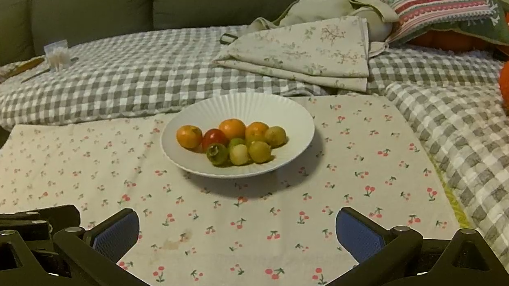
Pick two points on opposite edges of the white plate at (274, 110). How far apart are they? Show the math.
Physical size ≈ 21.3 cm
Edges: (161, 135), (313, 135)
Apparent size = 313 - 161 = 152 px
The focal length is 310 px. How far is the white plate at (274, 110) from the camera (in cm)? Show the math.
Depth = focal length * physical size / apparent size = 310 * 21.3 / 152 = 43.4 cm
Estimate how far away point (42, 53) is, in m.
1.08
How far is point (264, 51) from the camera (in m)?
0.62
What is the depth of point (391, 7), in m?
0.60
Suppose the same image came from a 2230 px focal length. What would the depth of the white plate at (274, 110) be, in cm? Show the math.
Depth = focal length * physical size / apparent size = 2230 * 21.3 / 152 = 312.5 cm
